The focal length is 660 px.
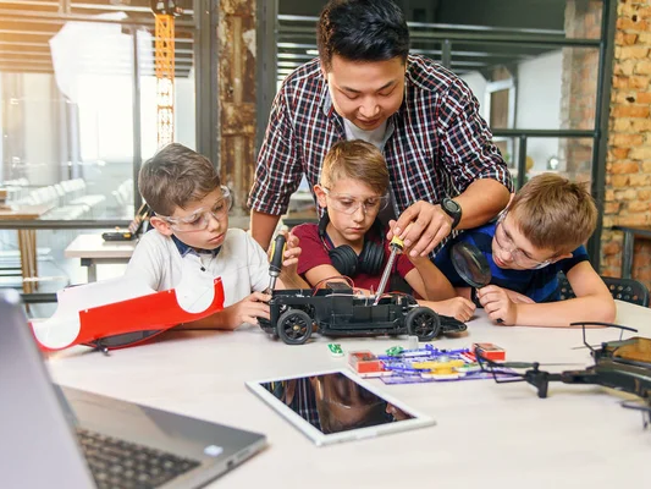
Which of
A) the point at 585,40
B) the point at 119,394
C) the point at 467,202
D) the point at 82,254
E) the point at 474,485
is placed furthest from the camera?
the point at 585,40

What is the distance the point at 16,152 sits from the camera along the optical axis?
3.81 m

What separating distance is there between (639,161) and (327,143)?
2762mm

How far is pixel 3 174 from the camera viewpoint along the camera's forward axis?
375 centimetres

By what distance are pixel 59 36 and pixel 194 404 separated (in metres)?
3.42

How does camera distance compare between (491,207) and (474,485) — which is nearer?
(474,485)

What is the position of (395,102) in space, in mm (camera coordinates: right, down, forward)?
(171, -350, 1622)

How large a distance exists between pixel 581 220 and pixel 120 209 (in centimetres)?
299

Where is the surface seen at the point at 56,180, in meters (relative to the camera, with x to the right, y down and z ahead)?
(-1.57, -0.37, 3.88)

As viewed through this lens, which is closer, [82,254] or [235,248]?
[235,248]

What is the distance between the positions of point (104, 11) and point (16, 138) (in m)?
0.88

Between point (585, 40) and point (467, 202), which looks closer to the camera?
point (467, 202)

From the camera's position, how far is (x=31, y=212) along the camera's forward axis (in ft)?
12.6

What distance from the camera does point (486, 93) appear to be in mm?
4024

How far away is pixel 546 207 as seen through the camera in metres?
1.58

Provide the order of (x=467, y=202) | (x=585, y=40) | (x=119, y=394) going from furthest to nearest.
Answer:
(x=585, y=40)
(x=467, y=202)
(x=119, y=394)

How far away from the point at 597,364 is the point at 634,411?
0.29 feet

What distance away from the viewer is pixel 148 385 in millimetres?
1028

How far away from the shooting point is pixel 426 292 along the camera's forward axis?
176 centimetres

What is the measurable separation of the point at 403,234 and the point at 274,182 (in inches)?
30.5

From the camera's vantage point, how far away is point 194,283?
1.38 meters

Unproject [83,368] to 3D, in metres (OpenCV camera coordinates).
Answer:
(-0.41, 0.21, 1.12)

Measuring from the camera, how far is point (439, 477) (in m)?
0.73
